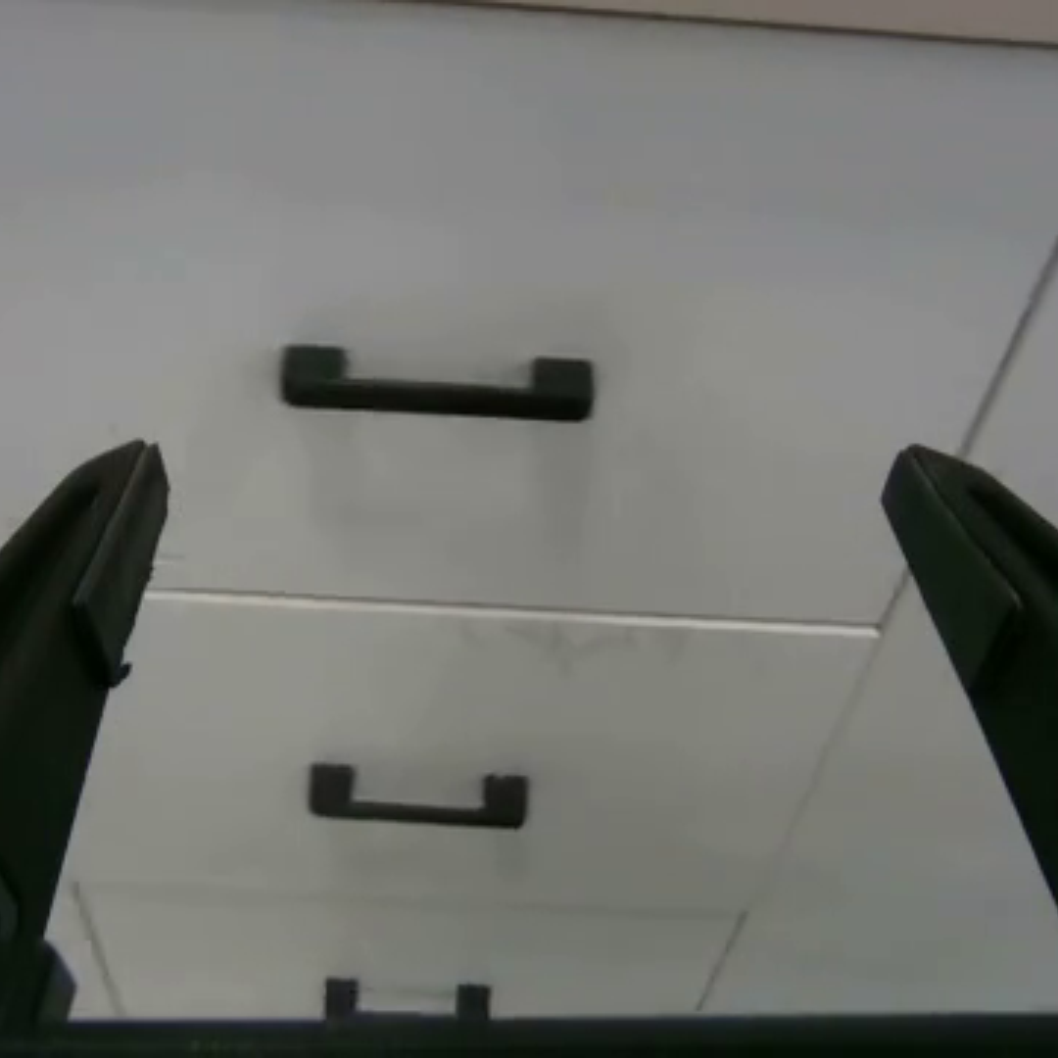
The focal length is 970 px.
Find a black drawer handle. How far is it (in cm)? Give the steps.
Location: (436, 398)
Opposite edges: (279, 375), (593, 391)
Size in pixels = sqrt((593 - 279)^2 + (391 - 375)^2) = 314 px
Physical size: about 9.6 cm
Depth = focal length * physical size / size in pixels = 970 * 9.6 / 314 = 29.7 cm
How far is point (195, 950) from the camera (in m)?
0.531
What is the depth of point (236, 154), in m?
0.270
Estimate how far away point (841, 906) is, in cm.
51.0
